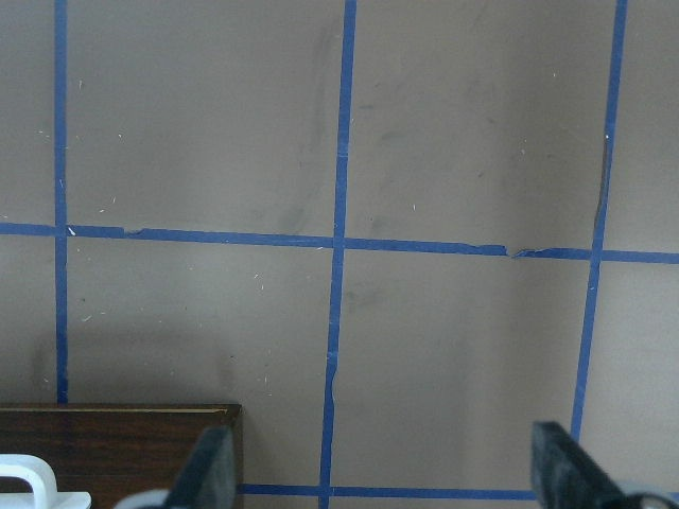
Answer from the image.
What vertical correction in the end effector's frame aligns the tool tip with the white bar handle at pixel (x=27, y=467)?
Down: 9.7 centimetres.
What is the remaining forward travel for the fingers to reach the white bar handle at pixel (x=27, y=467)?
Roughly 14.8 centimetres.
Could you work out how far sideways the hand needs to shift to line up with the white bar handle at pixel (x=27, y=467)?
Left: 21.9 centimetres.
